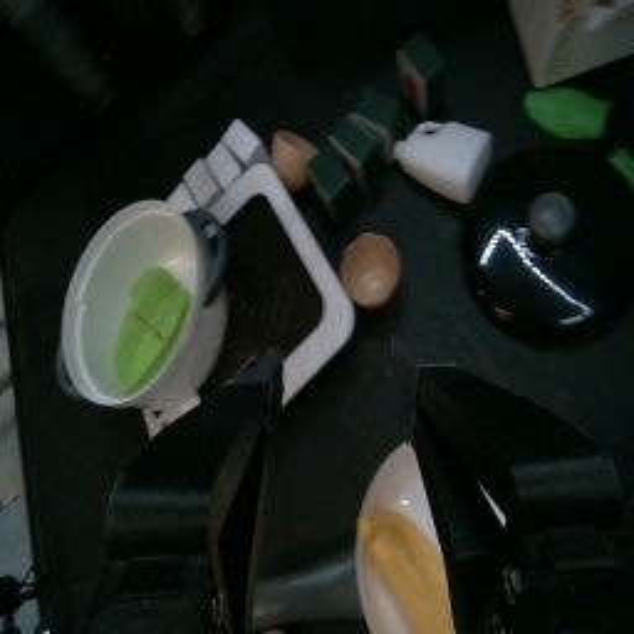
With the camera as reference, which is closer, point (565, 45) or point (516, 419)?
point (516, 419)

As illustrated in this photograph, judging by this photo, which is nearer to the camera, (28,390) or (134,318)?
(134,318)

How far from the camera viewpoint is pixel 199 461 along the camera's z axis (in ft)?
0.26

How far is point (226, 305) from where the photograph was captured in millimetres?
314

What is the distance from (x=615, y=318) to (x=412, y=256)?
14.1cm

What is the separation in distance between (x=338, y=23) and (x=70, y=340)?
35.3cm

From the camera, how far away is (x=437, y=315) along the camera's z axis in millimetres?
297

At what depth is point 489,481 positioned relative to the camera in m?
0.08

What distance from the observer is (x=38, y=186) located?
0.51 m

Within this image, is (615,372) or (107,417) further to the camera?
(107,417)

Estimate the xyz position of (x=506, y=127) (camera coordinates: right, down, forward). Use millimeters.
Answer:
(157, -118, 323)

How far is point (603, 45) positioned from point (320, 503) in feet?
1.10

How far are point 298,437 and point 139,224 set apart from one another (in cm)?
17.9

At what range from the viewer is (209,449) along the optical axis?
82 mm

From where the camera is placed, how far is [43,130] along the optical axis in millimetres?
510

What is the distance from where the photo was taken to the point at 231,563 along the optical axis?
0.10m

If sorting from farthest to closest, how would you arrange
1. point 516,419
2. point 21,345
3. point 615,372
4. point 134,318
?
point 21,345
point 134,318
point 615,372
point 516,419

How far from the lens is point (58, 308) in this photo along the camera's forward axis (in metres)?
0.43

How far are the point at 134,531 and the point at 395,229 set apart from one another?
28.8cm

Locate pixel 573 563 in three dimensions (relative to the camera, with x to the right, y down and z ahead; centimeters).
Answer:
(4.4, 3.2, 6.7)

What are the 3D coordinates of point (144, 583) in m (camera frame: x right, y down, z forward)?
(-0.031, 0.035, 0.068)

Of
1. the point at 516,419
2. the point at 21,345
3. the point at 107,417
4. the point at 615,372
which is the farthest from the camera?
the point at 21,345

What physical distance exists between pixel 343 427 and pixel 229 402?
203mm
